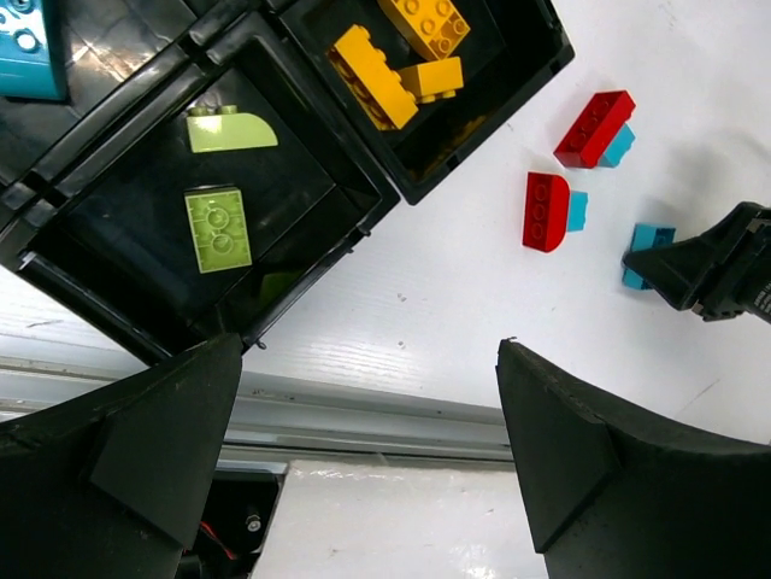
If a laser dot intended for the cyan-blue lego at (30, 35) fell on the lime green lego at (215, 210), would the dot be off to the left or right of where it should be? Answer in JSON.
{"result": "right"}
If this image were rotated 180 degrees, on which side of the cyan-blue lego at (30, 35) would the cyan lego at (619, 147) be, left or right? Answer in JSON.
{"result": "left"}
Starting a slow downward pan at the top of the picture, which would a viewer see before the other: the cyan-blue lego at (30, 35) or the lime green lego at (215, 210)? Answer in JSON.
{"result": "the cyan-blue lego"}
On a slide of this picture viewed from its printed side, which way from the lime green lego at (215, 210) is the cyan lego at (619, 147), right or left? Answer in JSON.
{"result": "right"}
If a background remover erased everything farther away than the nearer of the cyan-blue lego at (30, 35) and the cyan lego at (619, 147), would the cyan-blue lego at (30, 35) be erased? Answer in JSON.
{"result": "no"}
